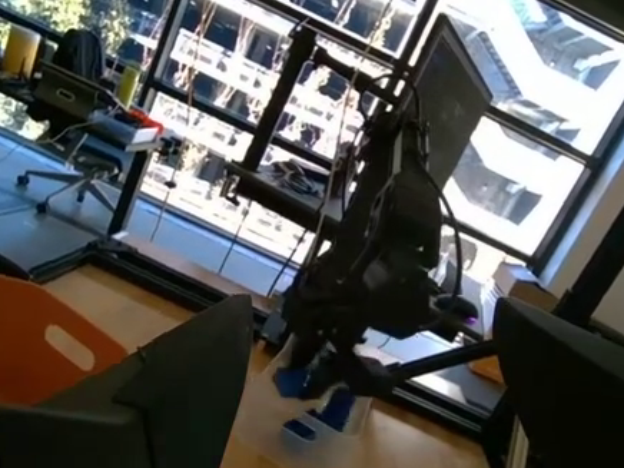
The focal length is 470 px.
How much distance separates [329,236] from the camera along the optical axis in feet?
4.09

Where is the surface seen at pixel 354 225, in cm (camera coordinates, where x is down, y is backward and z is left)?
(-1.3, -70.5, -6.5)

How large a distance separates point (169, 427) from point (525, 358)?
65 mm

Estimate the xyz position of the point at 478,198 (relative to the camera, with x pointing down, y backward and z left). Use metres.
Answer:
(-0.285, -3.633, -1.330)

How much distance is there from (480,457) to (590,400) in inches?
32.01

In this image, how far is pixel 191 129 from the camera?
11.506 ft

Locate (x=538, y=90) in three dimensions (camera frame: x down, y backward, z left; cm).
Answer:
(-106.9, -337.5, -169.6)

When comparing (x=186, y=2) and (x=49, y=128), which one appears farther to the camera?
(x=186, y=2)

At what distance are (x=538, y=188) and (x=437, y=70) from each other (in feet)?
9.64

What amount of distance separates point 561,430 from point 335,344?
445 millimetres

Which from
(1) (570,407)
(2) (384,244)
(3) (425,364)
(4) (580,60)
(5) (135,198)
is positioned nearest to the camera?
(1) (570,407)

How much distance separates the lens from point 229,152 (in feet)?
11.51

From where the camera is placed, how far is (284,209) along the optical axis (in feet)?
4.27

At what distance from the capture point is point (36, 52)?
2251 millimetres

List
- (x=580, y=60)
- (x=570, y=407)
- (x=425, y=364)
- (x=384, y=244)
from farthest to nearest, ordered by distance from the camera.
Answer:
1. (x=580, y=60)
2. (x=425, y=364)
3. (x=384, y=244)
4. (x=570, y=407)

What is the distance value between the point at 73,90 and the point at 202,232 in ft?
5.06

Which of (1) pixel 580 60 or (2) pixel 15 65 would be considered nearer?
(2) pixel 15 65

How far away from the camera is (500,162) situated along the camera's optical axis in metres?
3.54

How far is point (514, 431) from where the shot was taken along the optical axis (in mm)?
755

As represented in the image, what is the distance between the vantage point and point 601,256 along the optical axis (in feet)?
2.26

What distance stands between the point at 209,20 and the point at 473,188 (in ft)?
7.68

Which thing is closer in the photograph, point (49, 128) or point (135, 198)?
point (49, 128)

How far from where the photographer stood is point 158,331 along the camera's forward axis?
0.70 meters
